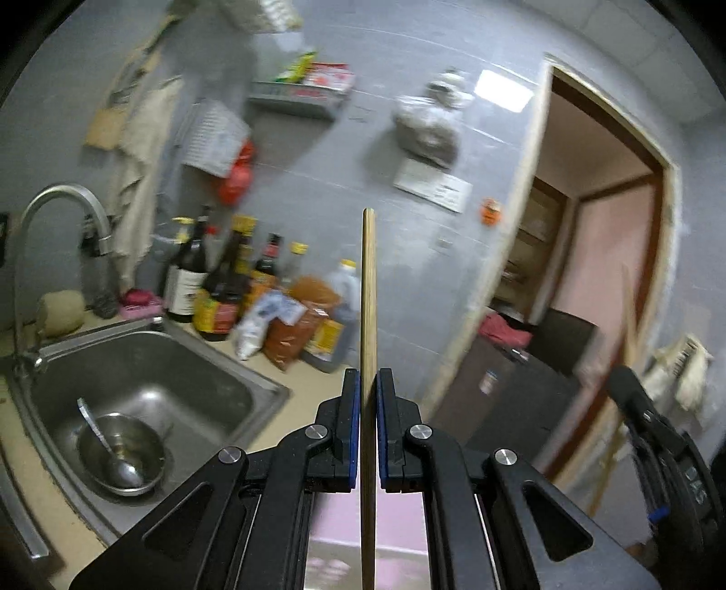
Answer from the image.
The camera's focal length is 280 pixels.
<question>Depth to the surface at 351,253, please. A rough figure will do. Answer in a sentence.</question>
<answer>The camera depth at the surface at 351,253 is 670 millimetres.</answer>
<question>For the surface at 556,354 and the surface at 389,141, how much farther from the camera is the first? A rough figure will do. Answer in a sentence.</question>
<answer>The distance from the camera to the surface at 556,354 exceeds that to the surface at 389,141 by 573 millimetres.</answer>
<question>I want to know how far the surface at 551,159 is from the camera. A rough figure will do. Answer in a sentence.</question>
<answer>The range from the camera to the surface at 551,159 is 1557 millimetres.</answer>
